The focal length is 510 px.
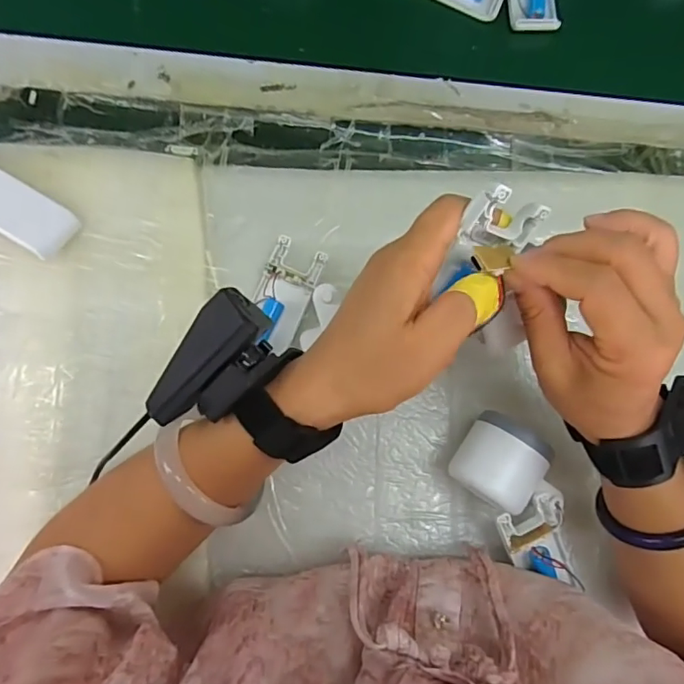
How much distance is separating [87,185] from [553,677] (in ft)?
1.430

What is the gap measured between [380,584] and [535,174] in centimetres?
33.0

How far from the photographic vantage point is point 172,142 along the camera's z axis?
41.0cm

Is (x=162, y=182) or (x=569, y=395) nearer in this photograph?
(x=569, y=395)

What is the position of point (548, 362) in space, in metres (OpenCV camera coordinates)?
(0.107, 0.011, 0.256)

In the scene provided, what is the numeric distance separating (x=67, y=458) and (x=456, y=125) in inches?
15.08

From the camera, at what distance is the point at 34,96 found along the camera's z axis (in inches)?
16.28

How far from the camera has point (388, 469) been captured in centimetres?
37.6

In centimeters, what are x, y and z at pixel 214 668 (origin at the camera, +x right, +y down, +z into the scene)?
(-5.4, 14.1, 21.6)

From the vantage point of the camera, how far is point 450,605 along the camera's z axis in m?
0.291

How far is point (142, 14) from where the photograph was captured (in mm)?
797

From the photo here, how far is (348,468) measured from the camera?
377mm

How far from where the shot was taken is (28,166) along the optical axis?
0.395 m

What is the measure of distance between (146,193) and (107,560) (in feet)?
0.834

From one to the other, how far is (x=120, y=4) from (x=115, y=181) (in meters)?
0.525

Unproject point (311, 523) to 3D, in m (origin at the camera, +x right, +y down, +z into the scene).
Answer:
(-0.021, 0.133, 0.368)

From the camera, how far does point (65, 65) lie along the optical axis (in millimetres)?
422

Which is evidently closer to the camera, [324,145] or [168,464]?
[168,464]

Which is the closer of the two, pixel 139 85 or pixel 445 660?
pixel 445 660

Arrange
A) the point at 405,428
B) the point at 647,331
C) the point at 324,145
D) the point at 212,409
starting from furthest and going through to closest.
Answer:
the point at 324,145, the point at 405,428, the point at 212,409, the point at 647,331

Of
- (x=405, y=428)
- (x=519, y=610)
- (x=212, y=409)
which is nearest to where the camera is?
(x=212, y=409)

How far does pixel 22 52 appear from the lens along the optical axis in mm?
422

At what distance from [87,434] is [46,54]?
29.0 cm
